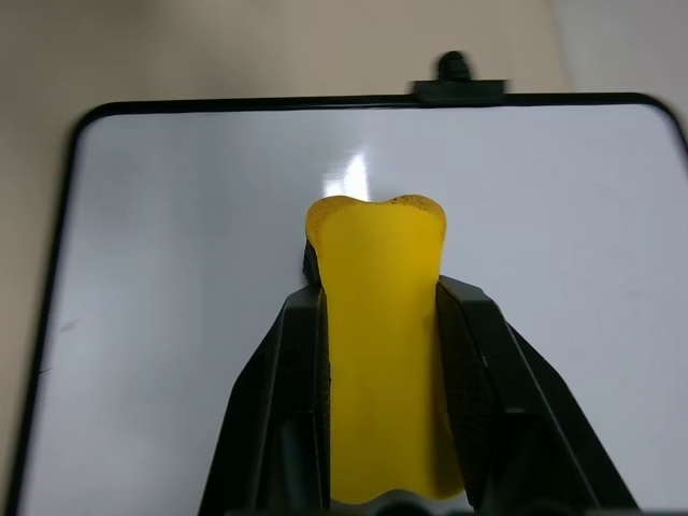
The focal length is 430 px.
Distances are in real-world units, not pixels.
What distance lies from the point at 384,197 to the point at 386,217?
3.1 cm

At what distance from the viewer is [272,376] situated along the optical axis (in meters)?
0.07

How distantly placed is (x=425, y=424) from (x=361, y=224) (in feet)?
0.15

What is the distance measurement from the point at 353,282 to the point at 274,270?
0.03 metres

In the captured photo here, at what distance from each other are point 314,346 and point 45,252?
9.0 centimetres

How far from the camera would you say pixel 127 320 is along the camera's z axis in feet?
0.36

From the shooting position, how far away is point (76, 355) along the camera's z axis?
106mm

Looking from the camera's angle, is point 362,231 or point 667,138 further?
point 667,138

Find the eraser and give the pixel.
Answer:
(378,323)

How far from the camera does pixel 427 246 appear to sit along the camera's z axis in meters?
0.10

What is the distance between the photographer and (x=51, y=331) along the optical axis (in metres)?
0.11

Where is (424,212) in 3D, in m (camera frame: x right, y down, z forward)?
(0.020, -0.011, 0.101)

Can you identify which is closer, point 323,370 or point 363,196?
point 323,370

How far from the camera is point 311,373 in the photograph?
0.07m

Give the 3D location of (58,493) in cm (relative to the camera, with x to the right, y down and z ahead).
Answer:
(-6.4, 5.4, 9.6)

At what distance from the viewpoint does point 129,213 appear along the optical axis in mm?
120

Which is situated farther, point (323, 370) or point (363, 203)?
point (363, 203)

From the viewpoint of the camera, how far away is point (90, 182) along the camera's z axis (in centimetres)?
12.2
